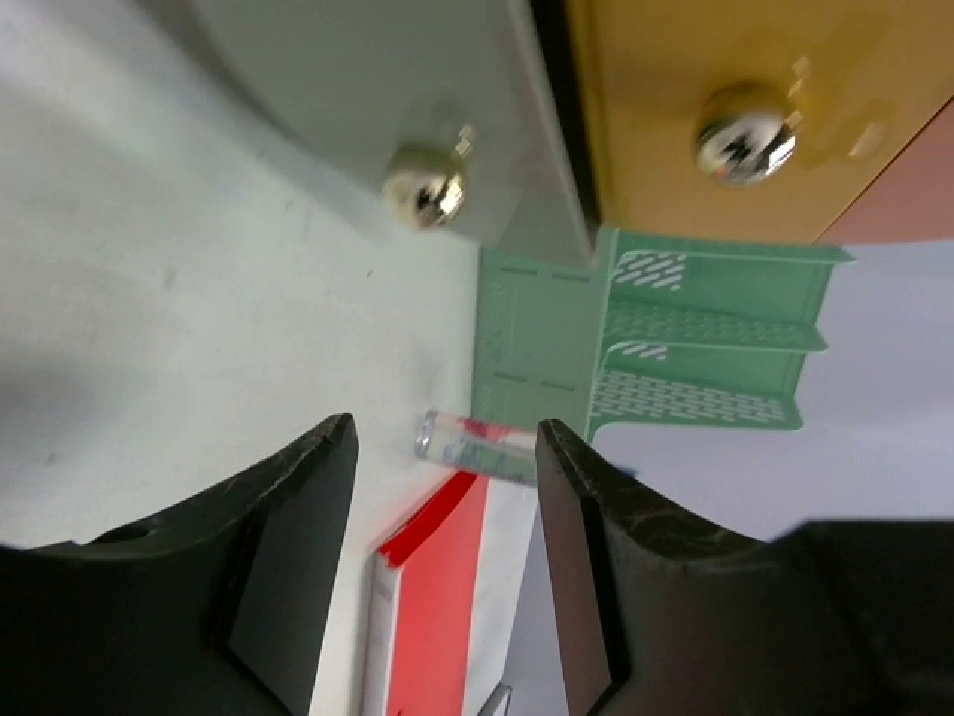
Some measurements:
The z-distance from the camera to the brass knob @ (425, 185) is six inches.
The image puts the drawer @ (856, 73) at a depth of five inches.
